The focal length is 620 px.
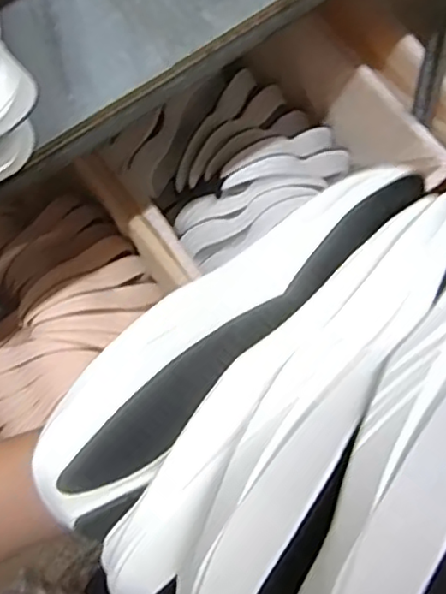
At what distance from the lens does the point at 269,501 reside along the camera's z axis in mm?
210

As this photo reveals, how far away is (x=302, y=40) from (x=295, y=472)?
3.770ft

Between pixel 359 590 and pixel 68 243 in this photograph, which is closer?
pixel 359 590

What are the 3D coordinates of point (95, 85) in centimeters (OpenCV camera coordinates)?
(-12.1, -20.1, 57.2)

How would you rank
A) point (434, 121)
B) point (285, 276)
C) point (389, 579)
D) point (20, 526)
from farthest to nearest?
point (434, 121)
point (20, 526)
point (285, 276)
point (389, 579)

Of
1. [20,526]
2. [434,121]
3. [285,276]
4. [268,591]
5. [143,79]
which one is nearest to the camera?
[268,591]

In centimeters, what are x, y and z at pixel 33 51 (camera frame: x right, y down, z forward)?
(-18.5, -24.0, 58.6)

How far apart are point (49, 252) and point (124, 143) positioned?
29.0cm

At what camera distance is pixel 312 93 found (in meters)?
1.229

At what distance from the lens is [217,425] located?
259mm

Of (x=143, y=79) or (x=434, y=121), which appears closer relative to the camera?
(x=143, y=79)

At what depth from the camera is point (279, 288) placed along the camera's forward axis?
0.989ft

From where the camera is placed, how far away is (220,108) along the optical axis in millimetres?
1233

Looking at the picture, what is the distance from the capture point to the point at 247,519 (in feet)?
0.686

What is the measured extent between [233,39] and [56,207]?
31.59 inches

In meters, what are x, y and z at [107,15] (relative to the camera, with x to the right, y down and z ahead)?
(-0.118, -0.288, 0.610)

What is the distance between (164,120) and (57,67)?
599 mm

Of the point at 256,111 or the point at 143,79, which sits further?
the point at 256,111

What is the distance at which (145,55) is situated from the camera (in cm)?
57.9

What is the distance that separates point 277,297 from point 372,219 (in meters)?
0.074

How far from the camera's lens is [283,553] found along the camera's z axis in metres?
0.200

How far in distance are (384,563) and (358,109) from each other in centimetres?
98.4

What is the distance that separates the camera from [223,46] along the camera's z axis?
58.6 cm
